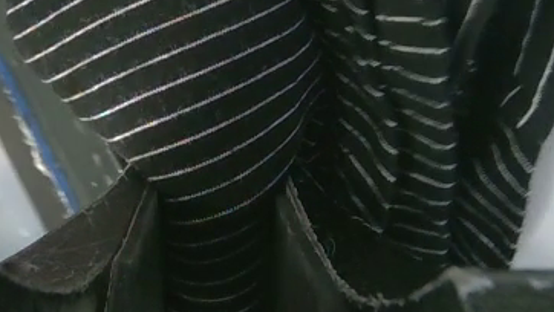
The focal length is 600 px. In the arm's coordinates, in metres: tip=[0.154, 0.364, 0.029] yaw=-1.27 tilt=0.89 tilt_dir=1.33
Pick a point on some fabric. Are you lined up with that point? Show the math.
Fabric: at (355, 29)
Where the gripper would land if it went straight down: (279, 123)
Offset right in the picture ≈ 0.039 m
Offset up in the picture ≈ 0.044 m
Picture right, in the arm's axes = (cos(yaw), sin(yaw)) = (cos(-1.27), sin(-1.27)) = (0.296, -0.955)
Picture up, in the arm's axes = (-sin(yaw), cos(yaw)) = (0.955, 0.296)
Move = offset right × picture right + offset up × picture up = 0.039 × (0.296, -0.955) + 0.044 × (0.955, 0.296) = (0.054, -0.024) m
New position = tip + move = (0.154, 0.364) + (0.054, -0.024) = (0.208, 0.340) m
Length of the move = √(0.054² + (-0.024)²) = 0.059 m
Lined up (within 0.02 m)? 0.059 ≥ 0.02, so no
